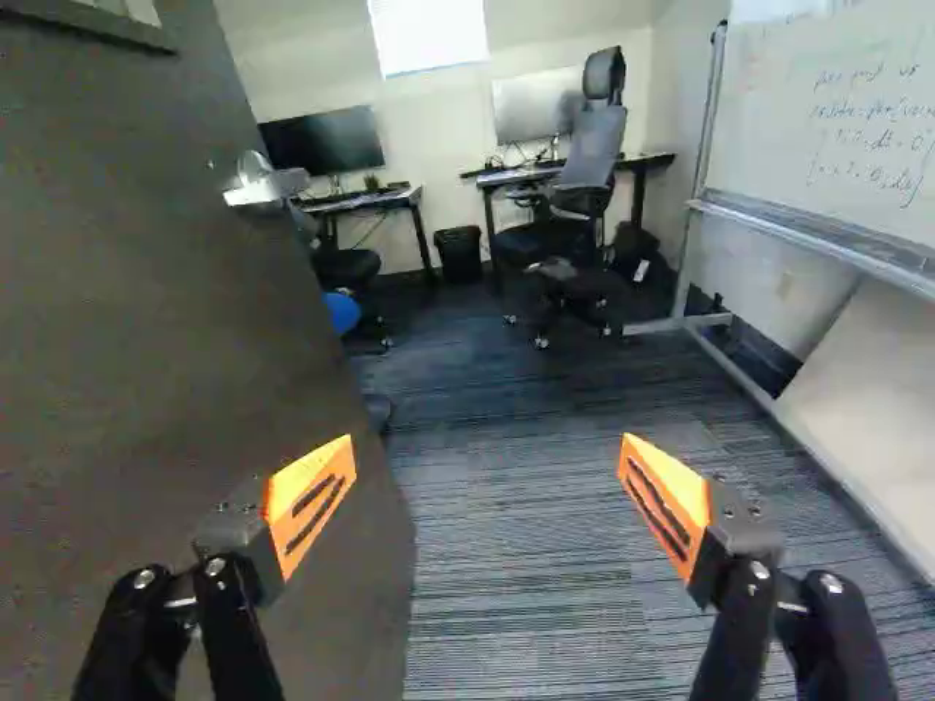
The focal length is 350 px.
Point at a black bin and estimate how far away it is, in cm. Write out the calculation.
Position in the image: (458, 253)
Endpoints: (440, 255), (480, 254)
Size in the image = sqrt((480 - 440)**2 + (255 - 254)**2) = 40 px
Actual size ~ 31.4 cm
Depth = focal length * actual size / size in the image = 350 * 31.4 / 40 = 274.8 cm
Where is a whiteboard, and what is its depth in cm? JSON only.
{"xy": [862, 124], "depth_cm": 76.0}
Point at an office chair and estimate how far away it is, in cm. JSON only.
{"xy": [583, 145], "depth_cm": 168.0}
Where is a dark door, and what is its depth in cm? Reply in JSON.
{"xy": [177, 378], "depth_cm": 31.8}
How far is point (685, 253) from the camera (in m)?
1.56
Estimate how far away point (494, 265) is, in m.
2.86
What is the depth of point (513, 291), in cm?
255.1
